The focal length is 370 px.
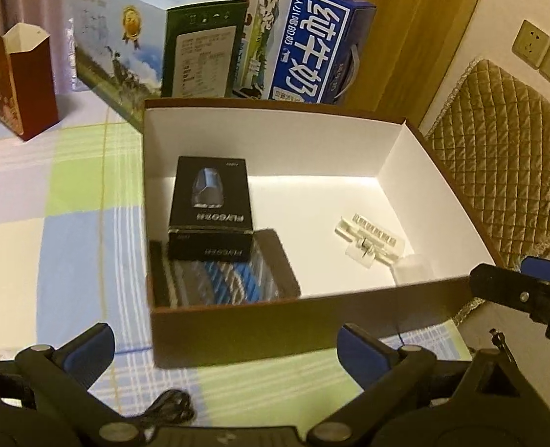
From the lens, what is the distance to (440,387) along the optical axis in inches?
3.35

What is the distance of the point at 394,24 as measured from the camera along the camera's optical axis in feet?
2.177

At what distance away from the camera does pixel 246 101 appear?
0.388 metres

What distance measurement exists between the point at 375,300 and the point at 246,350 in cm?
11.3

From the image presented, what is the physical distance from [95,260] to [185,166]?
0.142 m

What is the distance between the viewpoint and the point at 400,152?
0.485m

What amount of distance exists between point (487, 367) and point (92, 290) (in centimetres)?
34.1

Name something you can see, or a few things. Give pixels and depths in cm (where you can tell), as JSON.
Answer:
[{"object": "black cable", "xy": [167, 411]}, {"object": "blue-and-grey striped pack", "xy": [231, 279], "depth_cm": 34.5}, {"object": "red open carton", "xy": [23, 80], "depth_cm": 36.3}, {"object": "small black product box", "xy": [209, 212], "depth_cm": 34.3}, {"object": "open cardboard box", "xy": [285, 325], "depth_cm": 26.3}]

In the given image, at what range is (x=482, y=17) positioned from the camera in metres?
0.686

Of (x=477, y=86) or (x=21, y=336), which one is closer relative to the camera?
(x=21, y=336)

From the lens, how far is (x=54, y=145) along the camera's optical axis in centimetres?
43.3

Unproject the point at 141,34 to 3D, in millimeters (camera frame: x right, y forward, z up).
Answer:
(-152, 376, 229)

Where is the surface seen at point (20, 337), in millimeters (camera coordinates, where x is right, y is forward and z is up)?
(-235, 268, -106)

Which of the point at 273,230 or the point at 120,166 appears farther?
the point at 120,166

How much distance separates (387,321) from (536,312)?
18.3cm

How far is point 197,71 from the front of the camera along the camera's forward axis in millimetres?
427

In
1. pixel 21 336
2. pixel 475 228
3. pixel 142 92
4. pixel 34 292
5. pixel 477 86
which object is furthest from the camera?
pixel 477 86

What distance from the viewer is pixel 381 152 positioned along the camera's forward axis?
502mm
